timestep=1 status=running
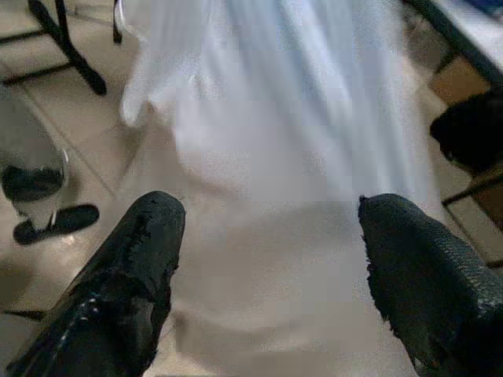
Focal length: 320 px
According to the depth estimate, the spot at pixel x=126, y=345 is 6 cm from the camera.
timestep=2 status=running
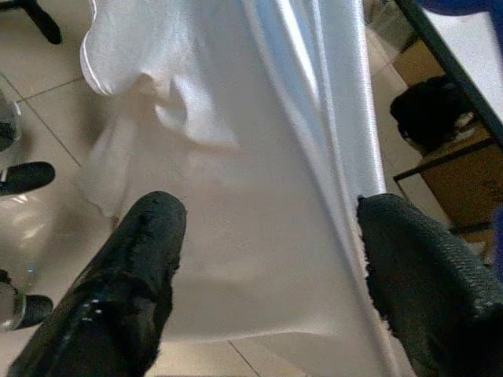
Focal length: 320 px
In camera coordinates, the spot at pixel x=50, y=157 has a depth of 78 cm.
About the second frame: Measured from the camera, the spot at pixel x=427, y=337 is 6 cm away.
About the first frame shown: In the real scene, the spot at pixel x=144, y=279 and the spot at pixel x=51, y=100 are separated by 104 cm, point to point.
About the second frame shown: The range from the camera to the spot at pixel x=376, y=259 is 9 cm.
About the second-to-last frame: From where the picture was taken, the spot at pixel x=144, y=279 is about 6 cm away.
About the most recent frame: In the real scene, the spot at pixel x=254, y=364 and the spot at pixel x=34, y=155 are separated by 78 cm, point to point.
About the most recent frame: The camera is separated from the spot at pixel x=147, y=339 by 6 cm.
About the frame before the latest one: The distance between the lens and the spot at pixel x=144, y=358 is 7 cm.
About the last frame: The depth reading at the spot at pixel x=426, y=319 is 6 cm.
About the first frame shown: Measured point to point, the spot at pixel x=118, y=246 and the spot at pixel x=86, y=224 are 83 cm apart.
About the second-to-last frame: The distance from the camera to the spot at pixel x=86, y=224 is 79 cm.
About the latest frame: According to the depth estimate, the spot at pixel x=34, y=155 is 77 cm from the camera.
